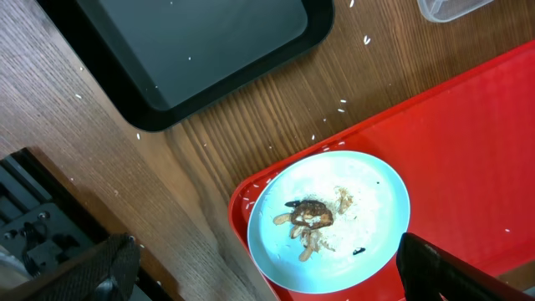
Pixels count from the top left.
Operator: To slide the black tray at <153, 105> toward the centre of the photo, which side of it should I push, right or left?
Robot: Left
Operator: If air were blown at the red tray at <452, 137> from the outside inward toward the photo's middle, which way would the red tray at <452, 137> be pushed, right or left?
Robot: Left
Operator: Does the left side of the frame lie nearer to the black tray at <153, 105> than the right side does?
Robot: Yes
